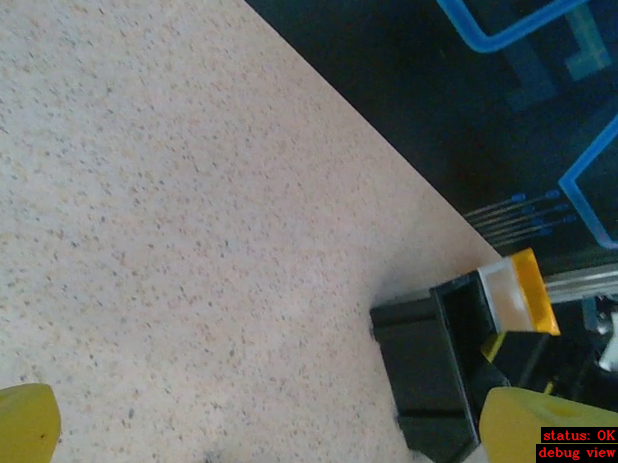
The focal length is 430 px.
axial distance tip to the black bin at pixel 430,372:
9.4 in.
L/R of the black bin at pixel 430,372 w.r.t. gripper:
Right.
